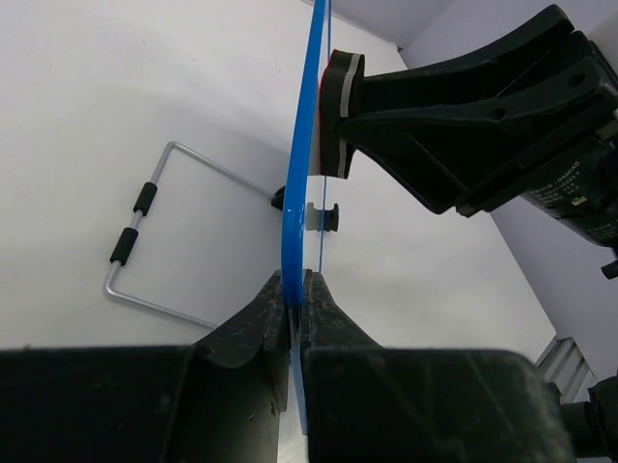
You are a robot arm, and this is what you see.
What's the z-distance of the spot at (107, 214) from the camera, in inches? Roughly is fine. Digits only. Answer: 10
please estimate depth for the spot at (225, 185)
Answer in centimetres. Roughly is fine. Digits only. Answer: 34
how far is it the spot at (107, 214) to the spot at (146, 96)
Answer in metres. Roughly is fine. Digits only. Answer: 0.13
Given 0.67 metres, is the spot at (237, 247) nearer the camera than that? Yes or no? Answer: Yes
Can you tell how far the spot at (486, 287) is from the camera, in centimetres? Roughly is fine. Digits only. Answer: 59
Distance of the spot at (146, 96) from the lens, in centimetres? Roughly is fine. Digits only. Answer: 33
